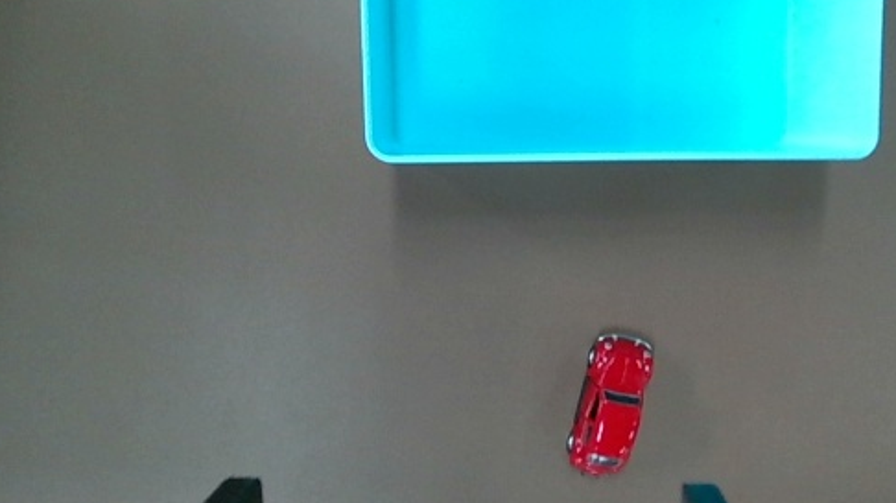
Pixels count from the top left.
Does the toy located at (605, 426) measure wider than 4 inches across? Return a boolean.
False
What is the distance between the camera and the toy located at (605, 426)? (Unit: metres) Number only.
0.510
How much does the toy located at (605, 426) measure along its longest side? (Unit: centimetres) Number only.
10.4
